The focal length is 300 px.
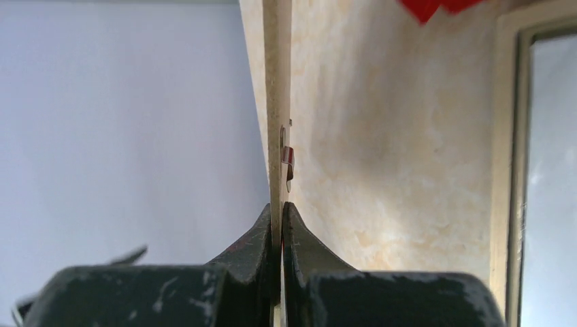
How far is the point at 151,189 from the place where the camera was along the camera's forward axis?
0.659 metres

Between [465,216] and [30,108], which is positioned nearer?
[465,216]

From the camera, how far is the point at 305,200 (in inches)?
23.64

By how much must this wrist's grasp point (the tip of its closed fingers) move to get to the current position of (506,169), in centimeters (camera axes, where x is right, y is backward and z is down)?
(18.9, -9.8, -1.7)

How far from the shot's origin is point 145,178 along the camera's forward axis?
651mm

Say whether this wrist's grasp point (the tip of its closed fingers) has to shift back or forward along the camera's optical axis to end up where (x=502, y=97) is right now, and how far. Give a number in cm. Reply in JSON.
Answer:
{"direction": "forward", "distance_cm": 8.7}

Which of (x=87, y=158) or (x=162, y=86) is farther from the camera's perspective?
(x=162, y=86)

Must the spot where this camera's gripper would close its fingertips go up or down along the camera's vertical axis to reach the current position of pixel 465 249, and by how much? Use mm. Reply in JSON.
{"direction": "down", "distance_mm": 72}

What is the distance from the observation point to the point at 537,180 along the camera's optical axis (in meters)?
0.245

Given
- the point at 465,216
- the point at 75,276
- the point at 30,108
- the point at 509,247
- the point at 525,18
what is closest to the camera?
the point at 75,276

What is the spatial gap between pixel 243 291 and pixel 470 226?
33.2cm

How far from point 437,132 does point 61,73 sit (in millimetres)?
652

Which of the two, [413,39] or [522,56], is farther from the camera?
[413,39]

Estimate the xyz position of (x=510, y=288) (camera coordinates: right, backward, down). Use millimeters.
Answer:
(212, -277, 117)

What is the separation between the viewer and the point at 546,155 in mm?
236

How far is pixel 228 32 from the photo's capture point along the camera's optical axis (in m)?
0.697

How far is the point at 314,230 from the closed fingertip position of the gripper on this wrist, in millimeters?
465

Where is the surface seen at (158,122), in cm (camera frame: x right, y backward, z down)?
(-28.7, -64.8, -9.4)

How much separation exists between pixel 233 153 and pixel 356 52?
1.447ft

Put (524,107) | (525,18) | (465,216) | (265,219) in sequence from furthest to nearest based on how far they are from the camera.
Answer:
(465,216)
(524,107)
(525,18)
(265,219)

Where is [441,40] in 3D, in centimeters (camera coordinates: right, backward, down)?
(15.0, -28.7, -12.3)

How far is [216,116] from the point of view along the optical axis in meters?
0.710

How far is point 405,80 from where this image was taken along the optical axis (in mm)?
332

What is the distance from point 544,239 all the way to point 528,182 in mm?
51

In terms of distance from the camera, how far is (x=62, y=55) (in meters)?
0.548

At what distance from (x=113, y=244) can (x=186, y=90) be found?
0.375 m

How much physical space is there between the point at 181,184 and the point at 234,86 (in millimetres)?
268
